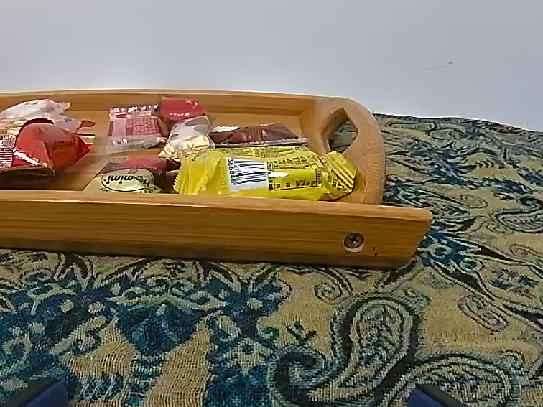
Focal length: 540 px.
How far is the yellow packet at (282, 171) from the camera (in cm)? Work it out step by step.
Actual span ~ 8.1 cm
Endpoints: (180, 166), (355, 176)
Span in the image = sqrt((355 - 180)**2 + (176 - 166)**2) = 175 px
Depth = focal length * actual span / span in the image = 540 * 8.1 / 175 = 25.0 cm
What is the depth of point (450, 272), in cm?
22.5
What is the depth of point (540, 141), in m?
0.510
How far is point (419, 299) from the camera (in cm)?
20.4
